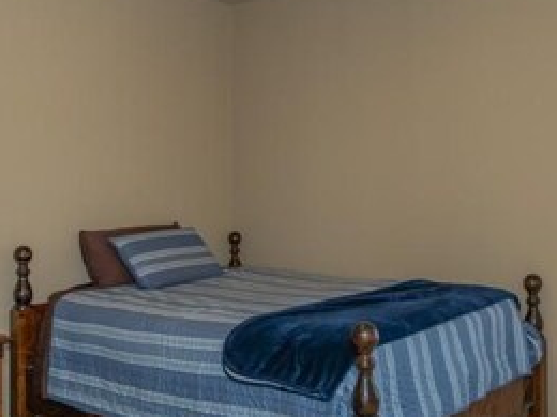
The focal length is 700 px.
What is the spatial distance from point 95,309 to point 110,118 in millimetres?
1340

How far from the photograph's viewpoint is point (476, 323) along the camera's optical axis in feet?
9.30

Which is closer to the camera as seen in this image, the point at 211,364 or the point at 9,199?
the point at 211,364

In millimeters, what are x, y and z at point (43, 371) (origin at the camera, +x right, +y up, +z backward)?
(-1105, -774, -3366)

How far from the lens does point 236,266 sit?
4685 mm

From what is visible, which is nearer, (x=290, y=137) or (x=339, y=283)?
(x=339, y=283)

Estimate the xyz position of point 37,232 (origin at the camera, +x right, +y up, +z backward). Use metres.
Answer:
(-1.27, -0.13, -3.78)

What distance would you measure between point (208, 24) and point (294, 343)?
115 inches

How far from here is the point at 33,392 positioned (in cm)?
349

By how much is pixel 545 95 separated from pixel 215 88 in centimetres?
223

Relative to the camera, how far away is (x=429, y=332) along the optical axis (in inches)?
101

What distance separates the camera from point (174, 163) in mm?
4473

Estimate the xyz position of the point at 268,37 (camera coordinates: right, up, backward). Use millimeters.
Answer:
(-54, 1128, -4613)

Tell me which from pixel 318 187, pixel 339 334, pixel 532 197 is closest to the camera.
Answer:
pixel 339 334

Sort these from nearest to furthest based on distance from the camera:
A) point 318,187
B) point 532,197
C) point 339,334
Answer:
point 339,334, point 532,197, point 318,187

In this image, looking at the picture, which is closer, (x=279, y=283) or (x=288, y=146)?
(x=279, y=283)

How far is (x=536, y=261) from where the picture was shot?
3420mm

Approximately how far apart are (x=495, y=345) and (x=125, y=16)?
2.81 meters

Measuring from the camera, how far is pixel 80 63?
3.97 m

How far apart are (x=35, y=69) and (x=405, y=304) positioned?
2.32 meters

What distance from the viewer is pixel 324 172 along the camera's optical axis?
4.31m

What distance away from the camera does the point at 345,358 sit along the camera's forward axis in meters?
2.23

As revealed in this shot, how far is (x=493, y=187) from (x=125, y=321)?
195 cm
